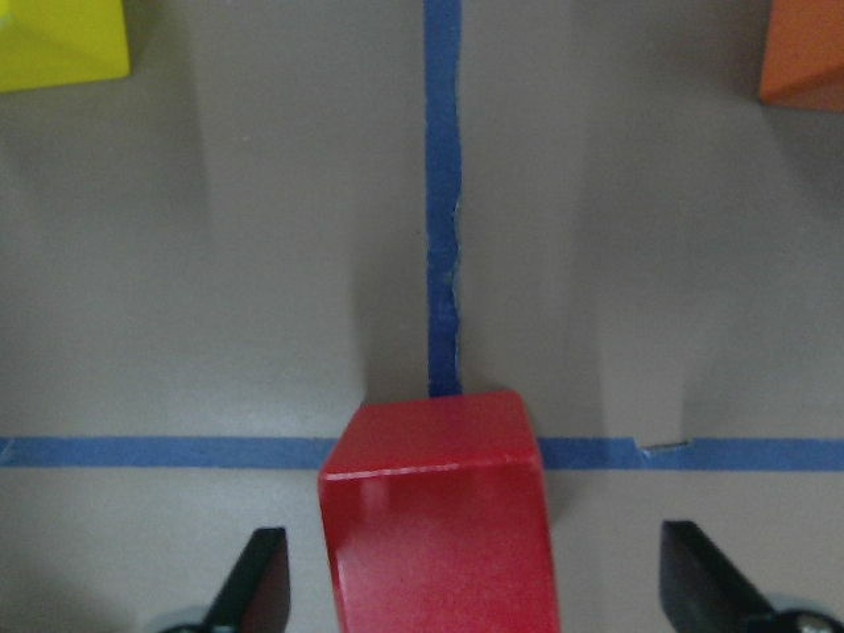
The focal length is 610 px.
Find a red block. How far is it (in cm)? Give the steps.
Pixel: (431, 491)
Edge pixels: (326, 533), (546, 510)
Size in pixels = sqrt((546 - 326)^2 + (533 - 510)^2) = 221 px
Real size: about 4.9 cm
Distance from the camera = focal length * real size / size in pixels = 610 * 4.9 / 221 = 13.5 cm
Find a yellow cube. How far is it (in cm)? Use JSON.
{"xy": [57, 42], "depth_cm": 13.5}
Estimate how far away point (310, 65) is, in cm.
16.6
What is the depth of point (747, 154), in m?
0.16
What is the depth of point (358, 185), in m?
0.17
